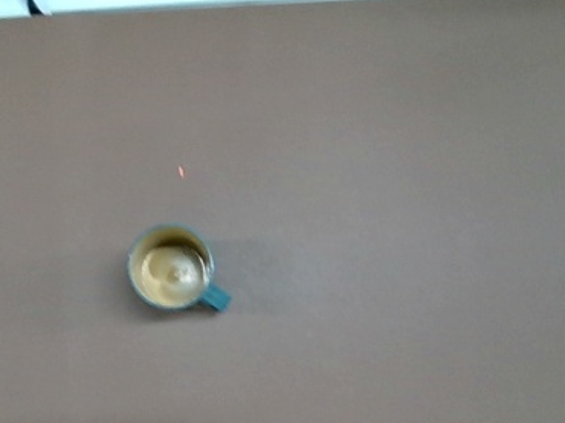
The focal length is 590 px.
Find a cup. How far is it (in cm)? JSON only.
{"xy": [170, 261], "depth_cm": 64.5}
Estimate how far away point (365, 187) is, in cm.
66.1
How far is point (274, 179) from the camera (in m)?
0.662
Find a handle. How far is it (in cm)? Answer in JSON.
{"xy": [214, 297], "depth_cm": 63.9}
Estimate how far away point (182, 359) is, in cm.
65.1
